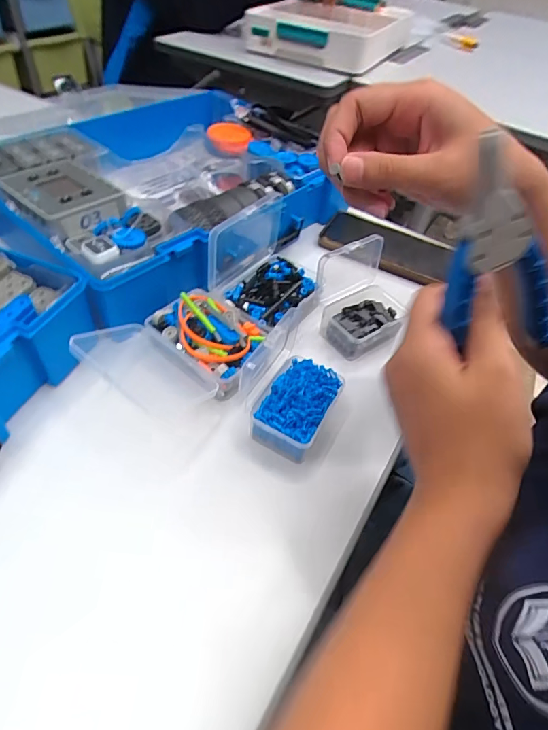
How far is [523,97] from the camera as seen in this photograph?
1.214 m

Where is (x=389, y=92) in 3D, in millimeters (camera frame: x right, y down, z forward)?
(64, -151, 232)

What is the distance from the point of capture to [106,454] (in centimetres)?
29.5

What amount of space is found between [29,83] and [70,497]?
7.041 feet

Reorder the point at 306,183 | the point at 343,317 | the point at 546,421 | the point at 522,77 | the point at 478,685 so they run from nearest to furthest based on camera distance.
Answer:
1. the point at 478,685
2. the point at 546,421
3. the point at 343,317
4. the point at 306,183
5. the point at 522,77

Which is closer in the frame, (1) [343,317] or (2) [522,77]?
(1) [343,317]

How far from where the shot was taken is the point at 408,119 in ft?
0.757

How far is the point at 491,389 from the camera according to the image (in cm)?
19.8

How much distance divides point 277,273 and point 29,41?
1.830 metres

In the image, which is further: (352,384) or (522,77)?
(522,77)

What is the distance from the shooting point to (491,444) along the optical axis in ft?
0.651

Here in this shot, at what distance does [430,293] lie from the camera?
0.739 feet

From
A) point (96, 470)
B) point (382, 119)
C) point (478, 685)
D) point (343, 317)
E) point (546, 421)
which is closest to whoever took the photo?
point (478, 685)

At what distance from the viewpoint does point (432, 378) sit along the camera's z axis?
206 mm

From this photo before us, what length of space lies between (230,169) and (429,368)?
473 mm

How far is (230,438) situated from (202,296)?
0.434 ft

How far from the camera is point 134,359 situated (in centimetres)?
34.6

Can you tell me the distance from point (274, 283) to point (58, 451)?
0.229 m

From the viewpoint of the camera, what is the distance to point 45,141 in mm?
435

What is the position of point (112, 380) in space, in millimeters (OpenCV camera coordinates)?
(-127, 13, 329)

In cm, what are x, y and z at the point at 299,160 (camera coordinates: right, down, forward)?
(2.9, -23.2, 47.4)

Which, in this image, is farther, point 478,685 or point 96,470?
point 96,470

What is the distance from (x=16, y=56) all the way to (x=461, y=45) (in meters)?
1.567
